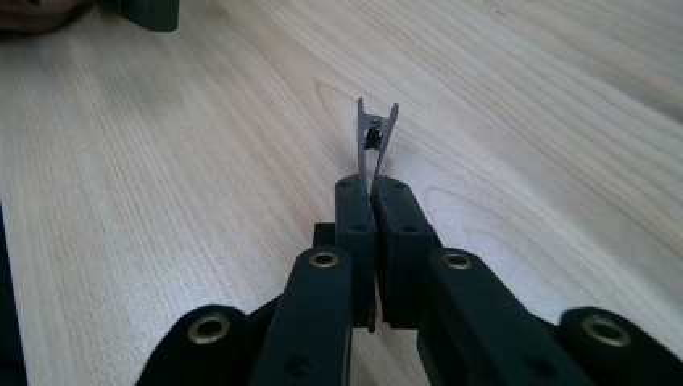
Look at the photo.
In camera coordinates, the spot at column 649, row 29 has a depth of 7 inches.
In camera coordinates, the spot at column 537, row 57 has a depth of 7 inches.
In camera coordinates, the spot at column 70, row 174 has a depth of 6 inches.
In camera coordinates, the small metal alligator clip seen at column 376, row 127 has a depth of 5 inches.
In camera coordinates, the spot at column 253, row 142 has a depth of 6 inches.
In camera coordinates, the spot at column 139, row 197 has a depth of 5 inches.
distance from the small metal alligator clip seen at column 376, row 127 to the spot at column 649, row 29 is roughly 6 inches
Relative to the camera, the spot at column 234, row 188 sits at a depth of 5 inches.
